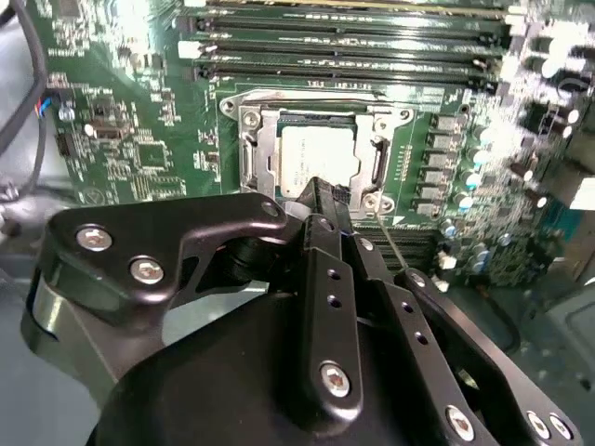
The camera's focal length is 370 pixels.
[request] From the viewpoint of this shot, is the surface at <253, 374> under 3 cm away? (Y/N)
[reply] N
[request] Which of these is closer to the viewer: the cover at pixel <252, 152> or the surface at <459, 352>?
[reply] surface at <459, 352>
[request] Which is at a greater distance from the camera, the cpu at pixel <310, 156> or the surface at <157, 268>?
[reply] cpu at pixel <310, 156>
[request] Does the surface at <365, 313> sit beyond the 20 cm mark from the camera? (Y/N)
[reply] N
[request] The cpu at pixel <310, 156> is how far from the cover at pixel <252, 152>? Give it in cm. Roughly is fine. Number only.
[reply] 3
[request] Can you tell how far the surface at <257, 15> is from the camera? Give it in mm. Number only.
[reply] 171
